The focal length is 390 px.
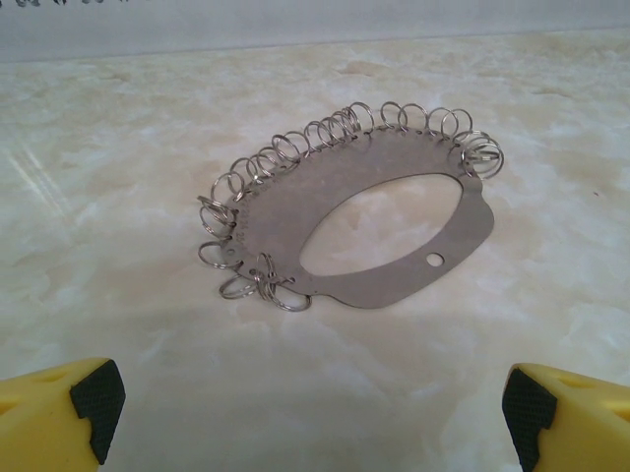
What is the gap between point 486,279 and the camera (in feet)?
0.628

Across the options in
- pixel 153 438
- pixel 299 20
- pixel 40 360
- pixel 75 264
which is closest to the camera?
pixel 153 438

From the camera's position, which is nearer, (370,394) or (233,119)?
(370,394)

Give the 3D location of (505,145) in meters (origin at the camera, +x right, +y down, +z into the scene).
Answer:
(0.135, -0.065, 0.263)

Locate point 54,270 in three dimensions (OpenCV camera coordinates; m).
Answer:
(-0.134, 0.017, 0.202)

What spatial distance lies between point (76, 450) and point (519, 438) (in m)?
0.097

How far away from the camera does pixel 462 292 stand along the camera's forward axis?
0.614 ft

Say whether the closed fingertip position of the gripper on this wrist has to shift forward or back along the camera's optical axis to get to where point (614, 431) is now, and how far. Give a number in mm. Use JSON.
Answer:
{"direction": "back", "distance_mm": 32}

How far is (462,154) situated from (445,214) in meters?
0.059

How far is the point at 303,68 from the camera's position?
0.344 metres

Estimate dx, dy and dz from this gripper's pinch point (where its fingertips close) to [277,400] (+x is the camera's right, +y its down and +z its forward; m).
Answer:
(-0.013, 0.031, 0.062)

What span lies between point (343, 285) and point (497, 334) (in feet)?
0.240

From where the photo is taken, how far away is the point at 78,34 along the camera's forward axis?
1.273 ft

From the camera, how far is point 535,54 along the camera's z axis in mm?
352

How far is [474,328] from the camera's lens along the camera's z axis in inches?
6.87

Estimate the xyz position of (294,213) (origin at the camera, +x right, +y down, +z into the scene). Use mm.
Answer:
(-8, -15, 225)

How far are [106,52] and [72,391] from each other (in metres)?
0.430

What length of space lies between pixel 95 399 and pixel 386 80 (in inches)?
12.43

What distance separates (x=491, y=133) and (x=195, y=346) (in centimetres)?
24.1

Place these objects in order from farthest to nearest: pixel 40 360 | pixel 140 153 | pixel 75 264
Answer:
1. pixel 140 153
2. pixel 75 264
3. pixel 40 360

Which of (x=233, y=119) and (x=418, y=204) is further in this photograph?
(x=233, y=119)

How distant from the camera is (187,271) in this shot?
19.9 centimetres

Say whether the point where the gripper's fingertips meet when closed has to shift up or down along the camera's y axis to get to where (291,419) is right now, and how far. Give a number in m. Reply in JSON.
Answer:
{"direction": "down", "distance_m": 0.036}

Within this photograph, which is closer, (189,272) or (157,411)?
(157,411)

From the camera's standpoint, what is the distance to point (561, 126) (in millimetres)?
276

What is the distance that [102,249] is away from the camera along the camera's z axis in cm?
21.1

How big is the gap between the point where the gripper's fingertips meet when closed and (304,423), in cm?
6.8
